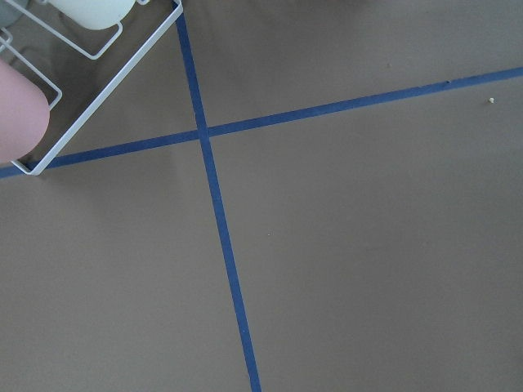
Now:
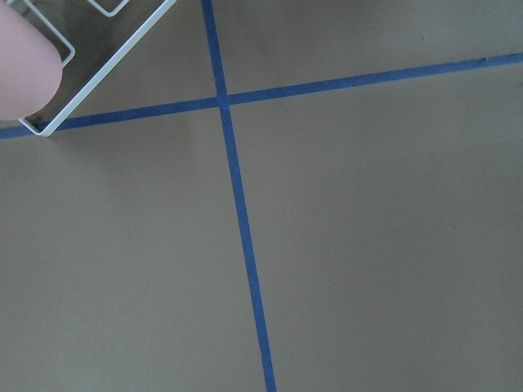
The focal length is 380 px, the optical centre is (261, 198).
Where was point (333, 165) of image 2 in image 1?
[311, 188]
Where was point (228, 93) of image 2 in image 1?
[208, 126]
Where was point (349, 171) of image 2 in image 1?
[326, 193]
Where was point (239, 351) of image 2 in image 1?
[228, 375]
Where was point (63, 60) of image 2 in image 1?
[50, 103]
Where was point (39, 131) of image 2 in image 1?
[30, 170]
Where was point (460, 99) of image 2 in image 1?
[428, 120]
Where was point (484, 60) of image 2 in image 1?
[447, 83]
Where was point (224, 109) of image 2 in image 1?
[204, 141]
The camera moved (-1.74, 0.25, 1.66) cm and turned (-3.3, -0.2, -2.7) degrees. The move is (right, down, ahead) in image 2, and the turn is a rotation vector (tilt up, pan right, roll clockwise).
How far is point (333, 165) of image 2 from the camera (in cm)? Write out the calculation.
Match in image 1: (311, 188)
Lens distortion: small
With the camera's turn undone = (311, 188) rotated by (3.3, 0.2, 2.7) degrees = (313, 168)
Parallax in x = 313 - 333 = -20 px
Pixels from centre = 313 - 261 = 52 px
Depth = (focal length * move right - pixels from centre * move ahead) / parallax = (380 * (-1.74) - 52 * 1.66) / (-20) = (-661.2 - 86.32) / (-20) = -747.52 / (-20) = 37.4 cm
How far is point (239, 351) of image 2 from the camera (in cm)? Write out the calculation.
Match in image 1: (228, 375)
Lens distortion: small
With the camera's turn undone = (228, 375) rotated by (3.3, 0.2, 2.7) degrees = (223, 347)
Parallax in x = 223 - 239 = -16 px
Pixels from centre = 223 - 261 = -38 px
Depth = (focal length * move right - pixels from centre * move ahead) / parallax = (380 * (-1.74) - (-38) * 1.66) / (-16) = (-661.2 - (-63.08)) / (-16) = -598.12 / (-16) = 37.4 cm
